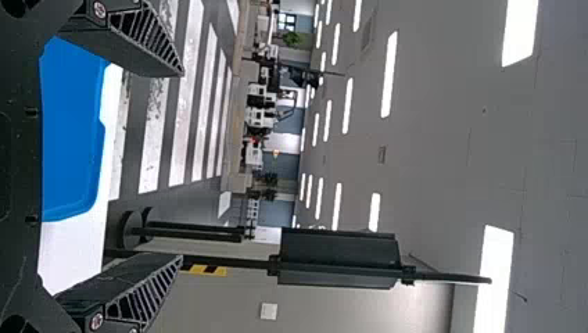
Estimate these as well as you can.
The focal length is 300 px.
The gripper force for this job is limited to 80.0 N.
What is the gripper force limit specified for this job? 80.0 N
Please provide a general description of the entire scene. The photograph shows a large indoor workspace, viewed sideways, with equipment and rows of tables in the background. Black gripper fingers appear at the left edge near a blue object on a white surface. Bright rectangular lights are set into the grey ceiling.
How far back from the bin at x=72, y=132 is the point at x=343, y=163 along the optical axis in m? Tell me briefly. Roughly 6.01 m farther from the camera.
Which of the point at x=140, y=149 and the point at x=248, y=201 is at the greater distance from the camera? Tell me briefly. the point at x=248, y=201
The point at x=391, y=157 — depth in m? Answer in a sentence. Its depth is about 3.98 m.
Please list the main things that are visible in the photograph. Gripper fingers, blue object, white surface, ceiling lights, black stand, background equipment
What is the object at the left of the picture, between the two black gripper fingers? It is a smooth blue object with rounded corners, resembling a bin or tray.
